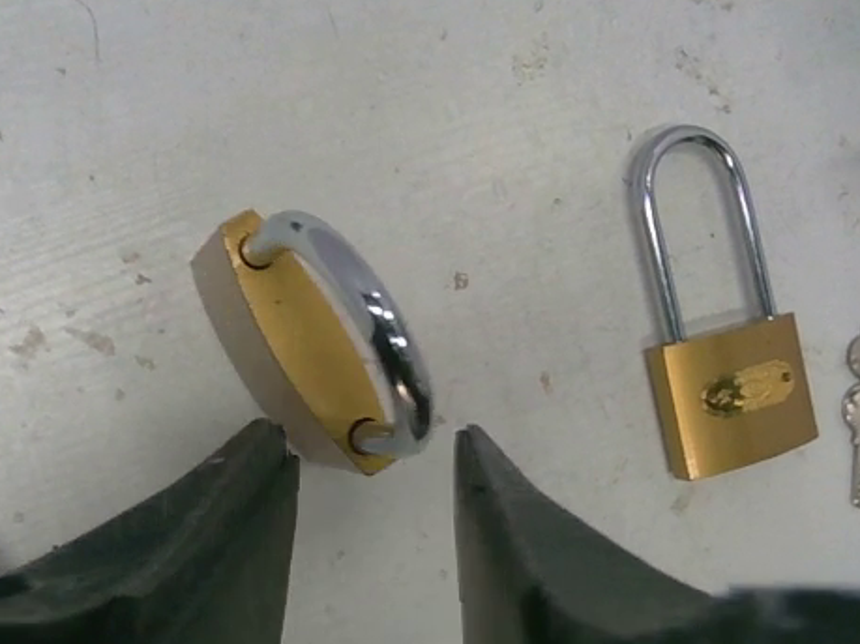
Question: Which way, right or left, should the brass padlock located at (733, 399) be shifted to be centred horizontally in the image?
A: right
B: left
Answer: B

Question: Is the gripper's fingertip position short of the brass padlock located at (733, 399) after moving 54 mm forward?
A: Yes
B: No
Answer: A

